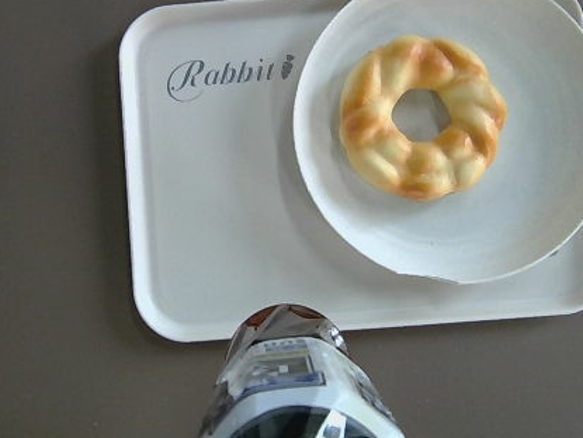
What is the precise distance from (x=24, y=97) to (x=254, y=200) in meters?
0.17

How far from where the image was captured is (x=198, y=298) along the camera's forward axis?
43.2 centimetres

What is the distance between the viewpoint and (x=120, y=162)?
43.3 centimetres

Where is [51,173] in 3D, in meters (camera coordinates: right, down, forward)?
(-0.163, -0.031, 0.432)

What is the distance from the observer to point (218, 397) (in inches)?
8.34

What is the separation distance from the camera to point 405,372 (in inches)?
17.13

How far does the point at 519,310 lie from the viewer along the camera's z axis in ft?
1.42

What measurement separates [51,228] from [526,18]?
1.121 feet

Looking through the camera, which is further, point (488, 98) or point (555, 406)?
point (555, 406)

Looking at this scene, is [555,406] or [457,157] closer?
[457,157]

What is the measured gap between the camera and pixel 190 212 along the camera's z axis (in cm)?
43.3

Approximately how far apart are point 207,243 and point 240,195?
39mm

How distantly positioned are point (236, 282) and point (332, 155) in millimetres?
106

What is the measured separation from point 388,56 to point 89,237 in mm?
230

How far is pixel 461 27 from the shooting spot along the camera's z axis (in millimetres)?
434

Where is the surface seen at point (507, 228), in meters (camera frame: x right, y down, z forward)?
(0.140, 0.006, 0.431)

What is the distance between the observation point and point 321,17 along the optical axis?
43.7 cm

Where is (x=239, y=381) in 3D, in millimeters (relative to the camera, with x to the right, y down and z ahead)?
(-17, 52, 211)

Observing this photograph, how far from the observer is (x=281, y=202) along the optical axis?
43.5 centimetres

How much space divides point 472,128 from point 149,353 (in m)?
0.25
